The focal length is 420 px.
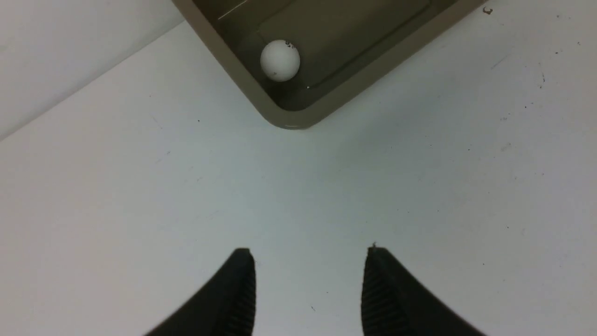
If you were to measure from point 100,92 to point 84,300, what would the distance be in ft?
0.691

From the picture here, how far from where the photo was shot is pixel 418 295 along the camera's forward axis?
0.292 ft

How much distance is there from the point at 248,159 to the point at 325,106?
11.2 centimetres

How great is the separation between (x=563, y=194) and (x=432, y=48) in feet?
0.628

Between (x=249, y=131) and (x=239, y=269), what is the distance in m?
0.333

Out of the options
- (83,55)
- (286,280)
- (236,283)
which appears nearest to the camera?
(236,283)

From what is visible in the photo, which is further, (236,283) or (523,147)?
(523,147)

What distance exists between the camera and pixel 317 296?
371 mm

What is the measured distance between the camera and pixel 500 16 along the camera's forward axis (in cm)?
45.5

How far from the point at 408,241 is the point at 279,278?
0.122 meters

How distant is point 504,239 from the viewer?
14.96 inches

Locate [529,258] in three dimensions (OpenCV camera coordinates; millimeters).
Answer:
(202, 75, 374)

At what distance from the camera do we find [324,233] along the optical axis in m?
0.388

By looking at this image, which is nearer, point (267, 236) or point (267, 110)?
point (267, 110)

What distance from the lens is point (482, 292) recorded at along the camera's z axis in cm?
36.6

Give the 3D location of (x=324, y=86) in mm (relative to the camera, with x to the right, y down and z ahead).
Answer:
(25, -90, 435)

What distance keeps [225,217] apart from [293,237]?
0.067 metres

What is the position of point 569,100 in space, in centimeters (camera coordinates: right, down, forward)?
(26.7, -7.3, 42.1)

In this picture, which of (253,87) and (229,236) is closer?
(253,87)

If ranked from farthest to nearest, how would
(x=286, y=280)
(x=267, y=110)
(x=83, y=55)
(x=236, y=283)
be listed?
(x=83, y=55), (x=286, y=280), (x=267, y=110), (x=236, y=283)

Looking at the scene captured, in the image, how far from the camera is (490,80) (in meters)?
0.431

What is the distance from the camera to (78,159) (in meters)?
0.423

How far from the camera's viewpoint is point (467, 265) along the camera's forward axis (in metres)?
0.374
